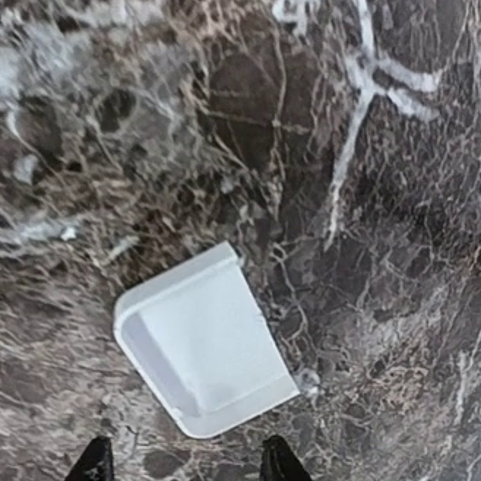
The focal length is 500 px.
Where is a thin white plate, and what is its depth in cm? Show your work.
Position in the image: (190, 326)
Edges: (143, 377), (264, 317)
Size in pixels = sqrt((264 - 143)^2 + (377 - 317)^2) = 135 px
True size ≈ 3.9 cm
Depth = focal length * true size / size in pixels = 500 * 3.9 / 135 = 14.4 cm
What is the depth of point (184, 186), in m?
0.122
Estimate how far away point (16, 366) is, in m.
0.130
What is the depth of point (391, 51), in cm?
12.0
